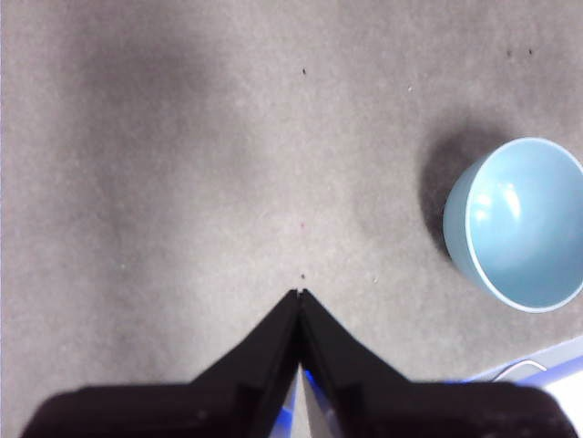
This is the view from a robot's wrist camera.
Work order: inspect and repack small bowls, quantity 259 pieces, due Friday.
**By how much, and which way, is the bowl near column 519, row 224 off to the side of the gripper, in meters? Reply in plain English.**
0.182 meters right to line up with the bowl near column 519, row 224.

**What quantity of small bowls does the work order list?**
259 pieces

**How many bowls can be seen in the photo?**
Just one

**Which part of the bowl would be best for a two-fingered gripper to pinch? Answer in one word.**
Rim

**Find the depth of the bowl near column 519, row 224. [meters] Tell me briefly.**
Roughly 0.343 meters from the viewpoint.

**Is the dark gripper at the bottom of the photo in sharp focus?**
No, the dark gripper looks blurry compared with the surface behind it.

